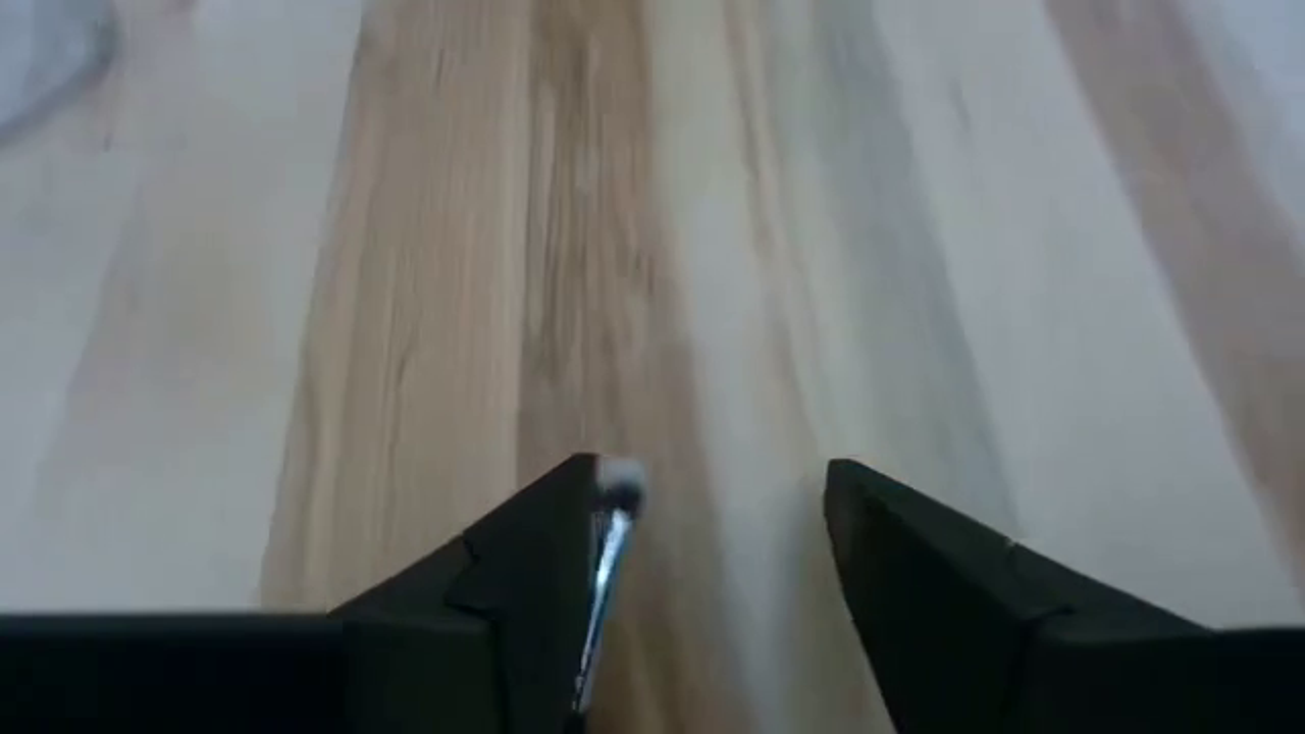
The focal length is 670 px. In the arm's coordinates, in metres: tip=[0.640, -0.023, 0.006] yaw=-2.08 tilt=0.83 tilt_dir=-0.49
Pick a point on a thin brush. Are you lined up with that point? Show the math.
Thin brush: at (608, 561)
Spot straight below the gripper: (714, 501)
Error right in the image ≈ -0.018 m
Error up in the image ≈ -0.011 m
Image right, in the arm's axes = (cos(yaw), sin(yaw)) = (cos(-2.08), sin(-2.08)) = (-0.487, -0.873)
Image up, in the arm's axes = (-sin(yaw), cos(yaw)) = (0.873, -0.487)
Move = error right × image right + error up × image up = -0.018 × (-0.487, -0.873) + (-0.011) × (0.873, -0.487) = (-0.001, 0.021) m
New position = tip + move = (0.640, -0.023) + (-0.001, 0.021) = (0.639, -0.002) m
Length of the move = √((-0.001)² + 0.021²) = 0.021 m
Lined up (within 0.02 m)? 0.021 ≥ 0.02, so no
